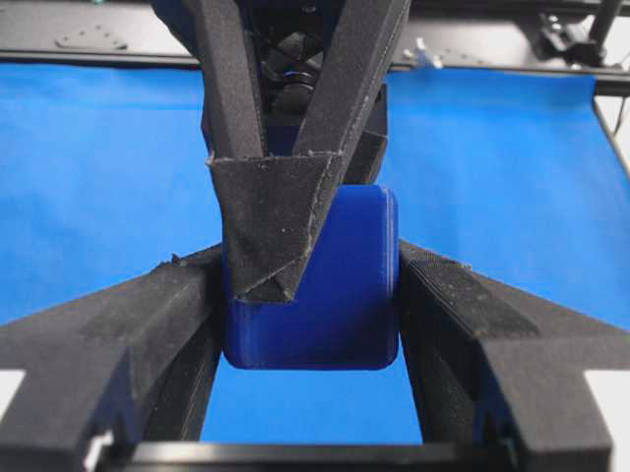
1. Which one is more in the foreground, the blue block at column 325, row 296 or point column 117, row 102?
blue block at column 325, row 296
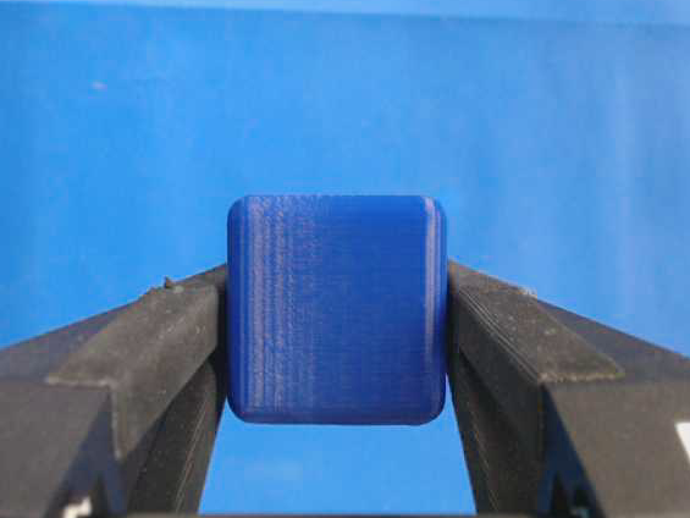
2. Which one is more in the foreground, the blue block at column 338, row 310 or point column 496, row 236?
blue block at column 338, row 310
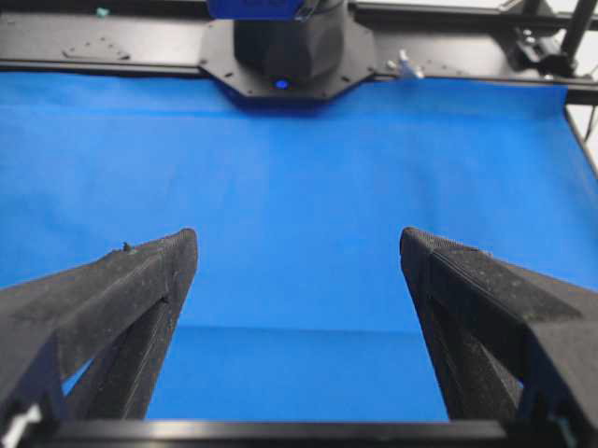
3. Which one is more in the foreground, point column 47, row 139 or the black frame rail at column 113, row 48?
point column 47, row 139
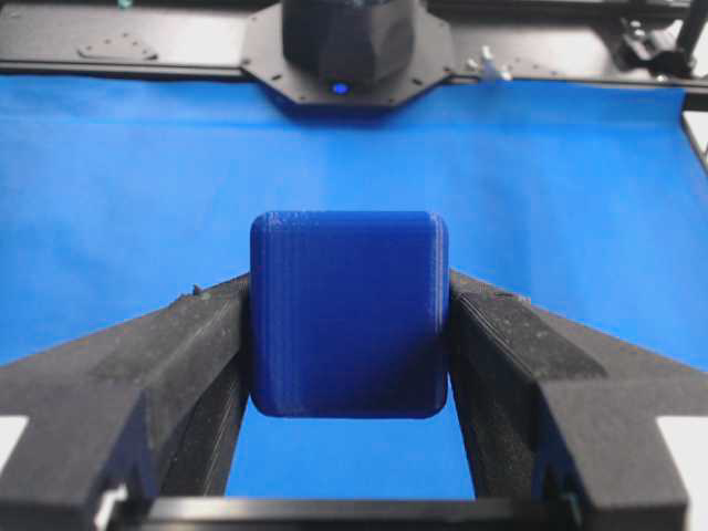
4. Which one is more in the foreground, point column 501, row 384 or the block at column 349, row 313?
point column 501, row 384
